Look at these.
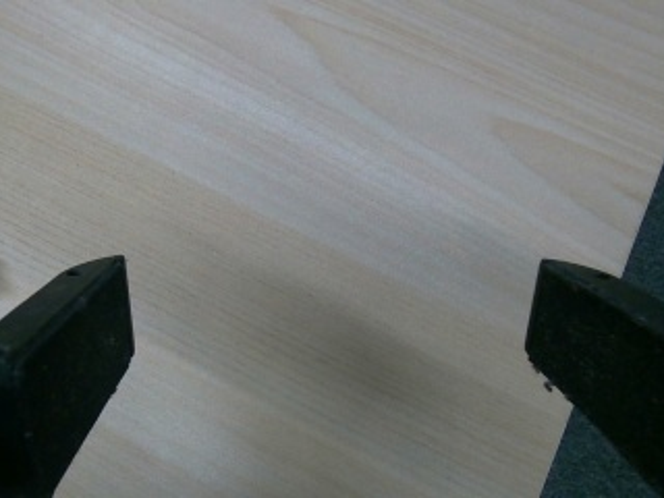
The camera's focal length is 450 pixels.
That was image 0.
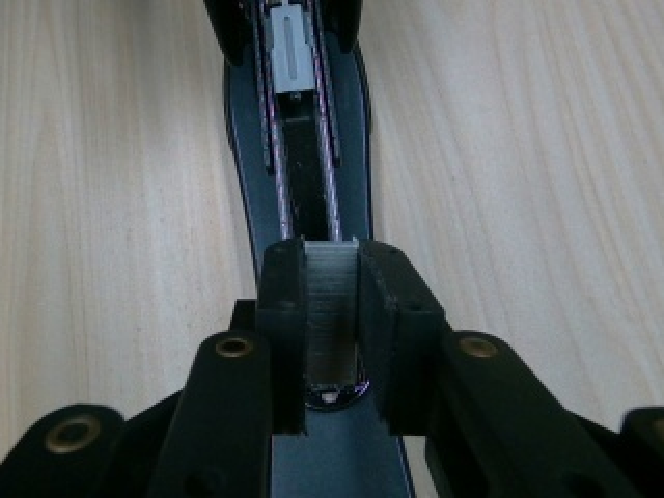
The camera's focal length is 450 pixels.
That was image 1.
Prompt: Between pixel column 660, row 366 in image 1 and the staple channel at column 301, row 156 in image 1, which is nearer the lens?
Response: The staple channel at column 301, row 156 in image 1.

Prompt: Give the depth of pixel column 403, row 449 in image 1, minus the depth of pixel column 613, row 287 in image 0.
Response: 5.7 cm.

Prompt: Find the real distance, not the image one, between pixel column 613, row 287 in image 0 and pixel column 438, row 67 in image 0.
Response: 10.4 cm.

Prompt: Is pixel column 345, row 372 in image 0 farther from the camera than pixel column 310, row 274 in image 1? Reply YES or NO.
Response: YES.

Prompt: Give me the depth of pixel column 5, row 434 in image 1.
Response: 15.0 cm.

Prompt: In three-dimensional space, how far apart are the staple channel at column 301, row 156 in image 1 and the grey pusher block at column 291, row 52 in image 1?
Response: 3.1 cm.

